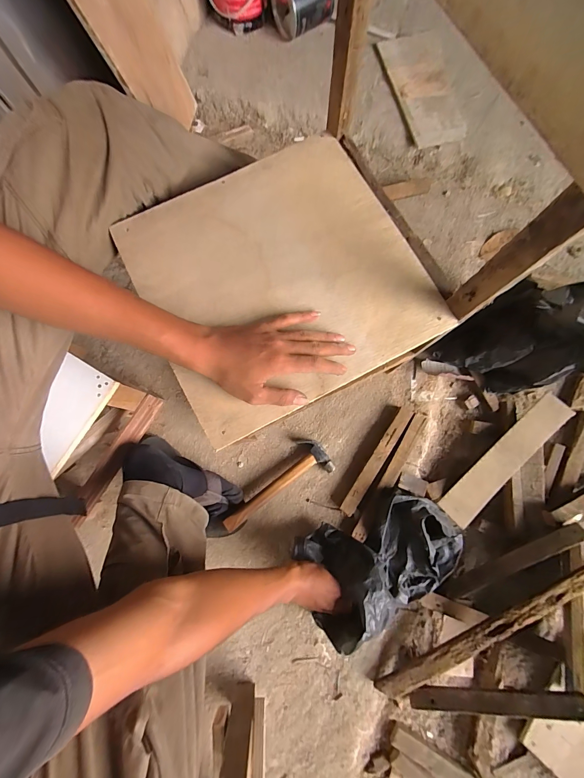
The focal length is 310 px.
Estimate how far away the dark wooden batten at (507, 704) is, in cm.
52.2
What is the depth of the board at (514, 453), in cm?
62.9
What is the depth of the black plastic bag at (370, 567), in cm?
55.2
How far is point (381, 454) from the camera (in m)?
0.636
